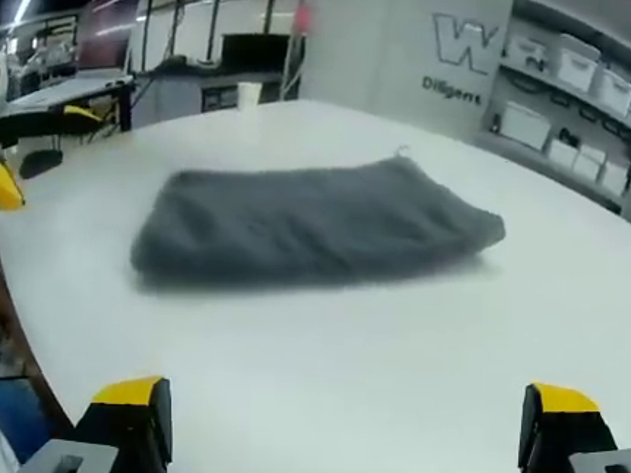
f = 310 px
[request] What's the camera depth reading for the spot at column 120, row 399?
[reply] About 0.08m
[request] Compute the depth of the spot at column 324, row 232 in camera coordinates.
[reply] About 0.29m
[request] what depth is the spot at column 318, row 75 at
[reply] About 2.59m
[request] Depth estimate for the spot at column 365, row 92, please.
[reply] About 2.56m
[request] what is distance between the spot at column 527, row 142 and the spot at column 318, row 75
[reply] About 1.89m
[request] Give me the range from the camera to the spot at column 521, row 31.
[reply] About 1.67m
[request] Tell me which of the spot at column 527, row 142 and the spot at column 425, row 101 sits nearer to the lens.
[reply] The spot at column 527, row 142
